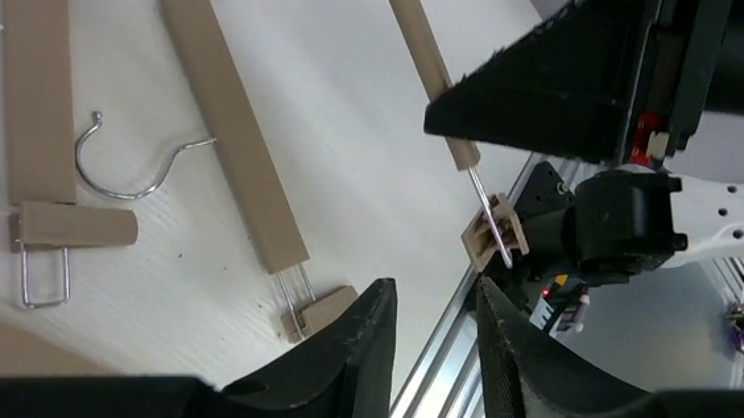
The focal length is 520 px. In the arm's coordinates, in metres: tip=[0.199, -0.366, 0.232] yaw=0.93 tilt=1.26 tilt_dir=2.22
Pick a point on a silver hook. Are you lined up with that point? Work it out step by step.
Silver hook: pixel (89, 132)
Spot straight below the gripper: (207, 334)
Error right in the image ≈ -0.080 m
Error up in the image ≈ 0.107 m
Image right, in the arm's axes = (cos(yaw), sin(yaw)) = (cos(0.93), sin(0.93)) = (0.598, 0.802)
Image up, in the arm's axes = (-sin(yaw), cos(yaw)) = (-0.802, 0.598)
Move = error right × image right + error up × image up = -0.080 × (0.598, 0.802) + 0.107 × (-0.802, 0.598) = (-0.134, 0.000) m
Goal = tip + move = (0.199, -0.366) + (-0.134, 0.000) = (0.065, -0.366) m
Length of the move = √((-0.134)² + 0.000²) = 0.134 m
Lined up (within 0.02 m)? 0.134 ≥ 0.02, so no
